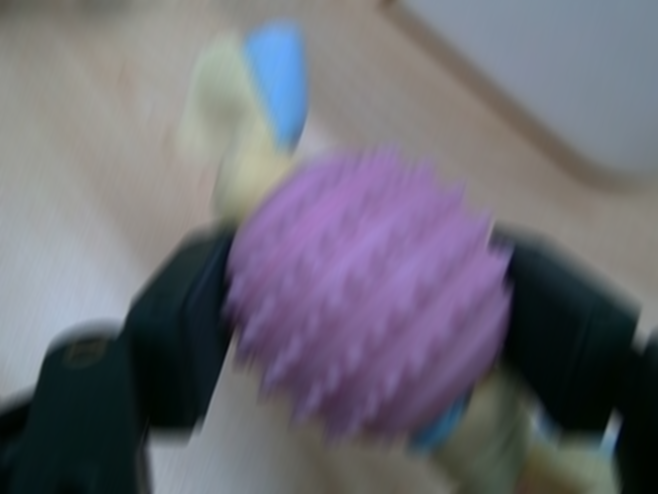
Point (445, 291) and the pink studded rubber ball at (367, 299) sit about 0.5 inches from each other.
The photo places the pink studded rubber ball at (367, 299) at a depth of 2.9 inches.
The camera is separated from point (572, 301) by 2.8 inches.
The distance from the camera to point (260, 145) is 4.0 inches.
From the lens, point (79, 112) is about 8.3 inches away.
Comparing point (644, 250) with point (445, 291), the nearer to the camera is point (445, 291).
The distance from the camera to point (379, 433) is 3.2 inches.
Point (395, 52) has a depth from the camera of 9.2 inches.
